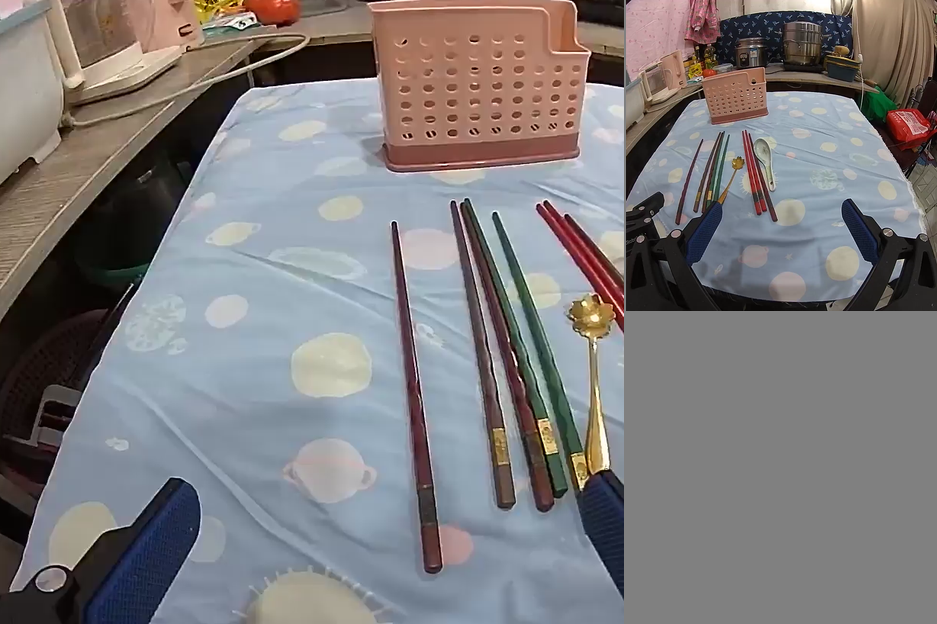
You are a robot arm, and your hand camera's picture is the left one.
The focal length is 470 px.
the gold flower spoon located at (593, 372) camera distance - 22.1 centimetres
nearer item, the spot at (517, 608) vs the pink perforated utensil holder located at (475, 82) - the spot at (517, 608)
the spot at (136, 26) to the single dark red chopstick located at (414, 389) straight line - 72.3 centimetres
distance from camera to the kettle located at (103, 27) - 53.0 centimetres
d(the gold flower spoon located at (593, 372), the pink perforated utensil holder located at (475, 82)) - 24.6 centimetres
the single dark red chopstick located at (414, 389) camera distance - 23.7 centimetres
